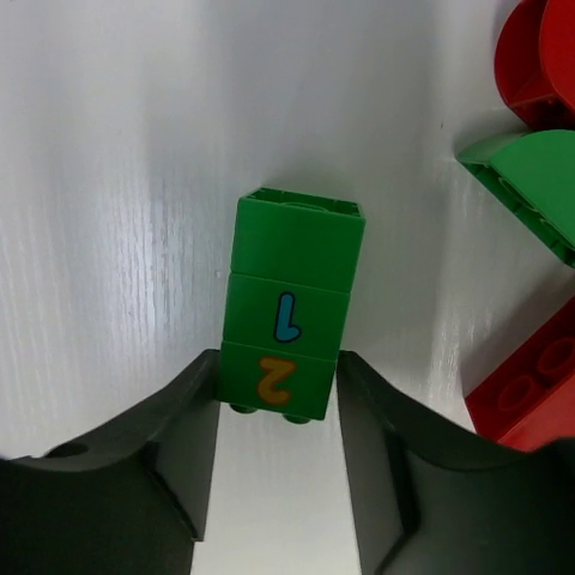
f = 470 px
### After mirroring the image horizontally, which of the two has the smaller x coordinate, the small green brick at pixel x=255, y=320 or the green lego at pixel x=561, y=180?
the green lego

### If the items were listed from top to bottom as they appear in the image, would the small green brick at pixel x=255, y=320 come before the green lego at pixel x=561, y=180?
no

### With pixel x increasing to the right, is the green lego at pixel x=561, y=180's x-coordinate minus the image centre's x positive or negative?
positive

